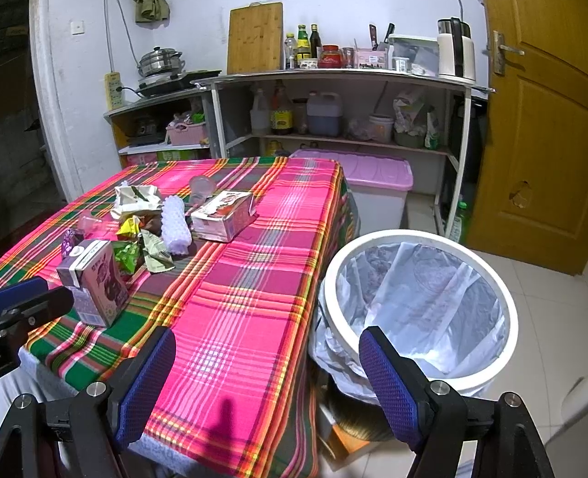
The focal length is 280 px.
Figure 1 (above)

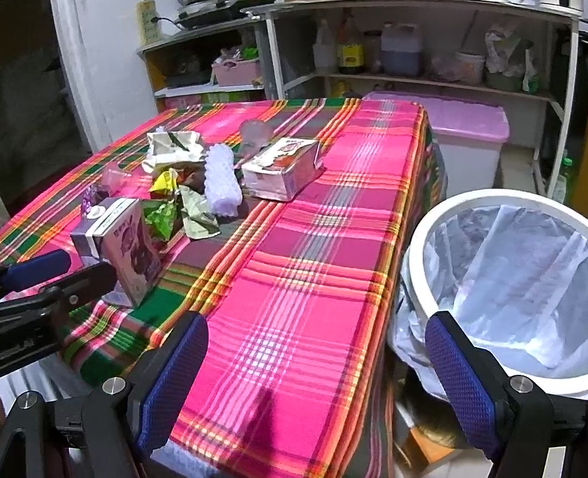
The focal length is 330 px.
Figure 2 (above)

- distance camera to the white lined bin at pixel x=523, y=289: 0.336m.
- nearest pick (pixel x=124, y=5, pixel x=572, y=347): Pixel x=572, y=347.
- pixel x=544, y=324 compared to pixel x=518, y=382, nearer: Pixel x=518, y=382.
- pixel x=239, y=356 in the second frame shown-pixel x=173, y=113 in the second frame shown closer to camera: Pixel x=239, y=356 in the second frame shown.
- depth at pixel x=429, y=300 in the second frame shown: 0.232m.
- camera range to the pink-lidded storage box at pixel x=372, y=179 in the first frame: 1.005m.
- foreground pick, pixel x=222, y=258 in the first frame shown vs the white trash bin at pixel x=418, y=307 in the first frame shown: Pixel x=222, y=258 in the first frame shown.
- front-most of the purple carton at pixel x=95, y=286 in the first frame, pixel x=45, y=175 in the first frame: The purple carton at pixel x=95, y=286 in the first frame.
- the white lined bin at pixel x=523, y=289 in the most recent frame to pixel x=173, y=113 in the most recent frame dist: 0.751m.
